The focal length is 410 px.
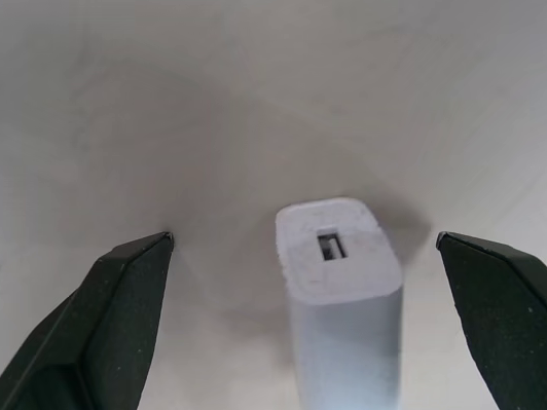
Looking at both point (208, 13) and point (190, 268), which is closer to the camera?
point (208, 13)

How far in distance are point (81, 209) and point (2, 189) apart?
0.018 metres

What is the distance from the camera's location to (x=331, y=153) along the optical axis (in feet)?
0.309

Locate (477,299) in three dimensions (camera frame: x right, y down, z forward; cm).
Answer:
(4.4, 2.0, 8.6)

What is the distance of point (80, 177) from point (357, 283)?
0.210 ft

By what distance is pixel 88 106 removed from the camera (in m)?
0.083

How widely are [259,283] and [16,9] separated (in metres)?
0.080

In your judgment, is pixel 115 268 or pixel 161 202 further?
pixel 161 202

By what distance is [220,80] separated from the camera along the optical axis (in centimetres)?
8.3

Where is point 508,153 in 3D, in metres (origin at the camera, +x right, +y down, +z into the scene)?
(0.056, -0.012, 0.098)

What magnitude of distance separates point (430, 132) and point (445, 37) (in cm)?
2.0

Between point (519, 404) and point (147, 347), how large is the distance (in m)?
0.072

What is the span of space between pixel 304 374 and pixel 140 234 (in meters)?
0.050

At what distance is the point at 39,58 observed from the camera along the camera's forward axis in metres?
0.078

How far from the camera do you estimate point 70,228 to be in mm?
97

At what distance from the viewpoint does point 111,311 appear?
6.5 centimetres

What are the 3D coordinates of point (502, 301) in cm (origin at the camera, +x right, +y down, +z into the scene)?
(4.4, 1.8, 7.7)

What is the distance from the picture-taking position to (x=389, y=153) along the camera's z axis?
0.095 metres

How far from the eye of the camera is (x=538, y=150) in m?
0.098

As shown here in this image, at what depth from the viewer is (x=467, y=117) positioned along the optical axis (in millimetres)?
92
